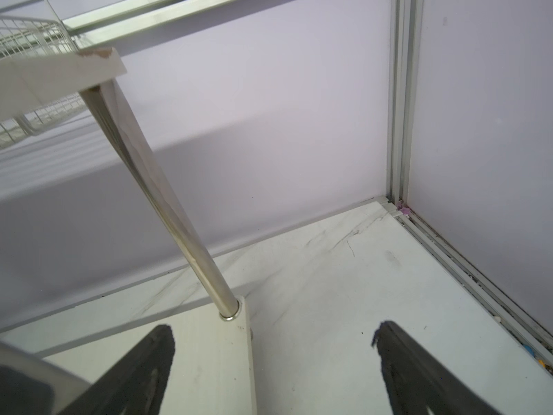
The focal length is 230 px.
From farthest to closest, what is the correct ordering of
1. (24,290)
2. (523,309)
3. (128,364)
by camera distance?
(24,290), (523,309), (128,364)

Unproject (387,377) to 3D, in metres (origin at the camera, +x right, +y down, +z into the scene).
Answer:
(0.042, 0.060, 0.090)

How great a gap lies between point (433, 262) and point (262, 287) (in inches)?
10.86

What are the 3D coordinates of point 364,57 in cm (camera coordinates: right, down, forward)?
(14.4, -23.1, 38.2)

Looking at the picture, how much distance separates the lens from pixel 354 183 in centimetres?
50.7

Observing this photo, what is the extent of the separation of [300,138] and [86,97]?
327 millimetres

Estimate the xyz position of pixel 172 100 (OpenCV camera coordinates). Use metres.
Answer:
(-0.163, -0.157, 0.359)

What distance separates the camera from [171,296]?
436 millimetres

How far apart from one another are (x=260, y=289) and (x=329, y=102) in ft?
1.075

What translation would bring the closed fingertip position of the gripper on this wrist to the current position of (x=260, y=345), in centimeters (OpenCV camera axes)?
(-2.2, 13.4, 23.9)

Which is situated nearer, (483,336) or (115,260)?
(483,336)

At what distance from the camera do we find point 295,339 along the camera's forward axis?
12.96 inches

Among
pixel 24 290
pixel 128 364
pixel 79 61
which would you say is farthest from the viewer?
pixel 24 290

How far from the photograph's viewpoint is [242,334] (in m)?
0.285

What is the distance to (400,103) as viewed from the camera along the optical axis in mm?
415

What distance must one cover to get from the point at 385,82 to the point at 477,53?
0.141 meters

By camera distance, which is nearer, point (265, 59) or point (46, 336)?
point (265, 59)

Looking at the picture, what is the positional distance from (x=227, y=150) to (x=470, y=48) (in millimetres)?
361

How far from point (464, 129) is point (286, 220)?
33.6 centimetres

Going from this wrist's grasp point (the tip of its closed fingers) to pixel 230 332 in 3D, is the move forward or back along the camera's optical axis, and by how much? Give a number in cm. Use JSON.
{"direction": "forward", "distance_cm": 19.3}

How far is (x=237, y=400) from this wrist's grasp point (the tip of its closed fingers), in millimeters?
195

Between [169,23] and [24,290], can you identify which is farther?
[24,290]

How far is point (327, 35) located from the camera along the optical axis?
0.356m

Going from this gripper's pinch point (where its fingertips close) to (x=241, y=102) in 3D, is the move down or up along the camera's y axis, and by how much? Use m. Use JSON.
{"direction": "up", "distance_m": 0.211}

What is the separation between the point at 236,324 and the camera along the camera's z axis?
0.296 meters

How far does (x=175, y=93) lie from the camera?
0.355 m

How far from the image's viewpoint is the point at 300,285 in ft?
1.289
